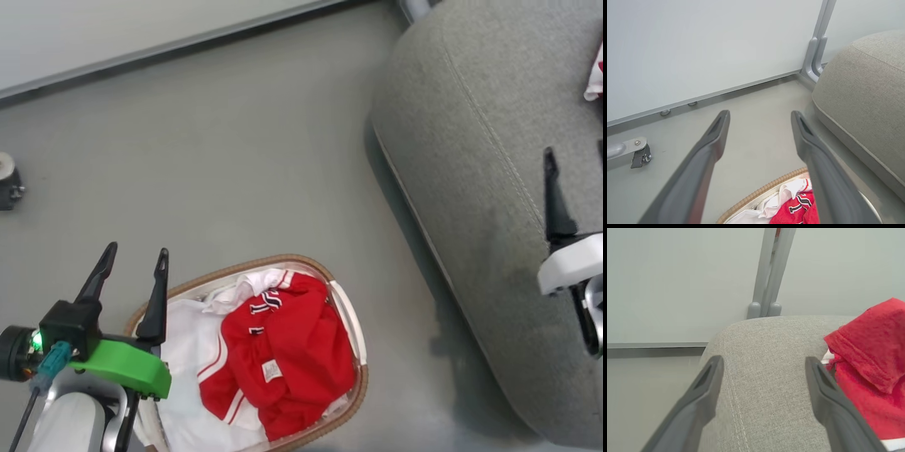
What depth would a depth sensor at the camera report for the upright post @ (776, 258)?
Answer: 567 mm
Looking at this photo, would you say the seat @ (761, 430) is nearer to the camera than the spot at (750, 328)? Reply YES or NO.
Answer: YES
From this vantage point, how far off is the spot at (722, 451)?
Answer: 213 mm
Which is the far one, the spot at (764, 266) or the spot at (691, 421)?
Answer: The spot at (764, 266)
